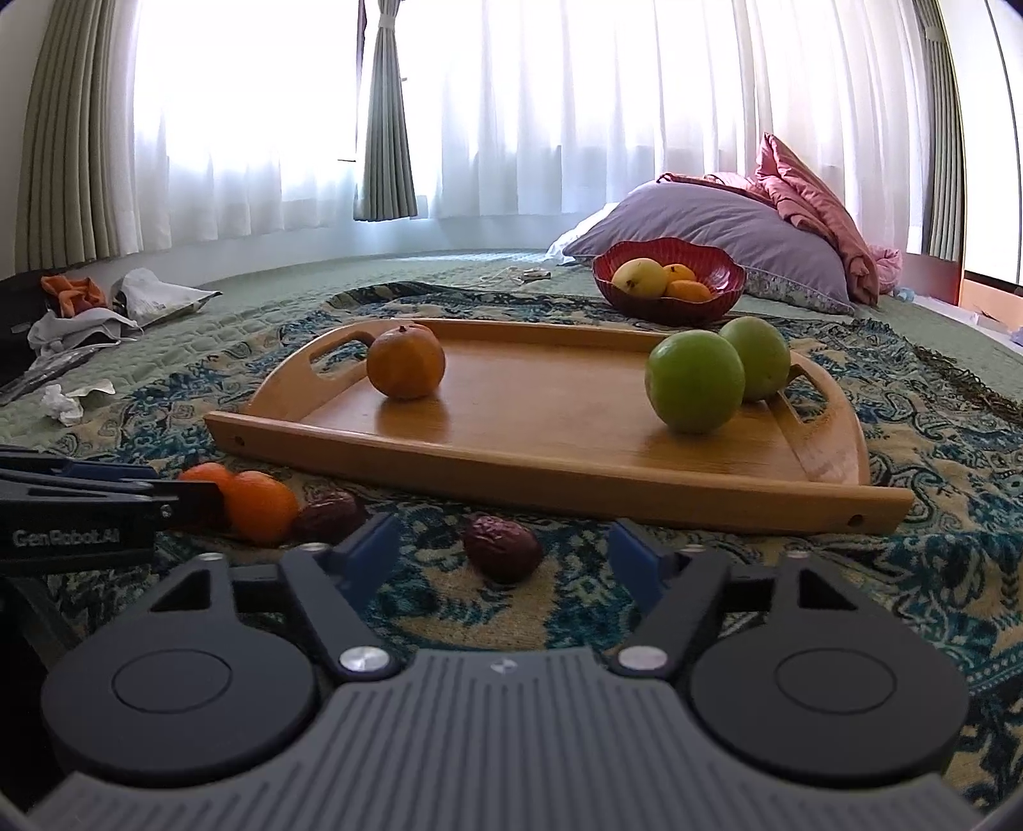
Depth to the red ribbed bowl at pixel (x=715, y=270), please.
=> approx. 0.627 m
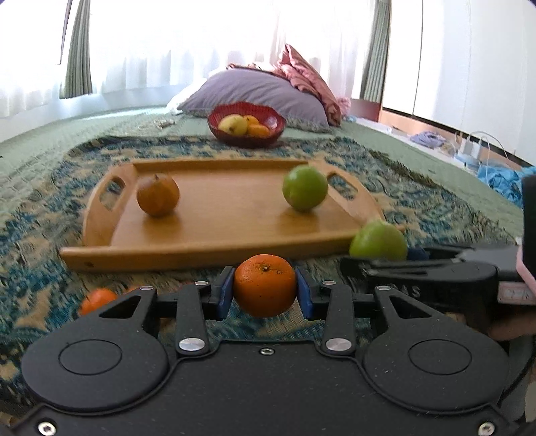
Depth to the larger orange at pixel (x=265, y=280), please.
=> approx. 0.122 m
